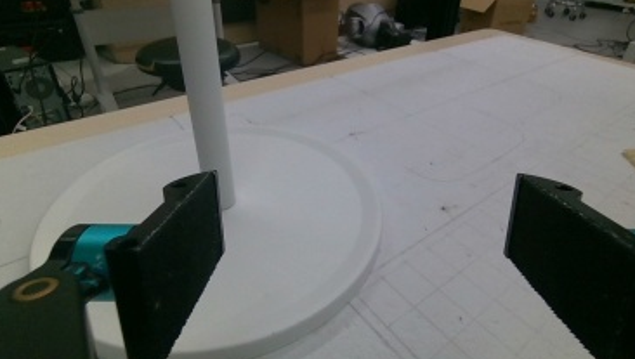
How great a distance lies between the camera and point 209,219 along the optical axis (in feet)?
0.314

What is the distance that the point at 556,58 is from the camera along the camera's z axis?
556 millimetres

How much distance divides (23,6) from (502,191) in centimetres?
277.4

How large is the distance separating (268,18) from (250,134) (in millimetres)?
2388

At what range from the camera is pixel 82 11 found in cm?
157.5

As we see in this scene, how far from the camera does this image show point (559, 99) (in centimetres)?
42.7

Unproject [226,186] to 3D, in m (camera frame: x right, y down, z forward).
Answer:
(-0.057, 0.004, 0.236)

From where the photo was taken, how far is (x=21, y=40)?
7.208ft

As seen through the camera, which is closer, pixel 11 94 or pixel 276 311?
pixel 276 311

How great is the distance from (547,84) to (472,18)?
2.637 meters

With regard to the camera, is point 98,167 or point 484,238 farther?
point 98,167

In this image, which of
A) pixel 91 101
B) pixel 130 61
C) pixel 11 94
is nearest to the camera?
pixel 11 94

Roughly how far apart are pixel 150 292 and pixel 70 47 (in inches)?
112.26

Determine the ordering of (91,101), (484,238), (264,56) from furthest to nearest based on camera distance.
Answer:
(264,56) → (91,101) → (484,238)

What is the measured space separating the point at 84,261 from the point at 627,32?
15.232 feet

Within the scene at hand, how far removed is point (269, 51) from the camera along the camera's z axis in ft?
8.542

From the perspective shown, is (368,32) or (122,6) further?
(368,32)

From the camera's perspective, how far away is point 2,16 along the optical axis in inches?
83.27

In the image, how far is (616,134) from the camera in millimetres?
362

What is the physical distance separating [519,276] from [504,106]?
25.2 cm

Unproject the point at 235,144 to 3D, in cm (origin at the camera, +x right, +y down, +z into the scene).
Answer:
(-6.7, -2.8, 30.7)

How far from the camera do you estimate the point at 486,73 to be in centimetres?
49.1

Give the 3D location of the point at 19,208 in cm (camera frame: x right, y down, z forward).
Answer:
(-19.8, 2.0, 25.4)
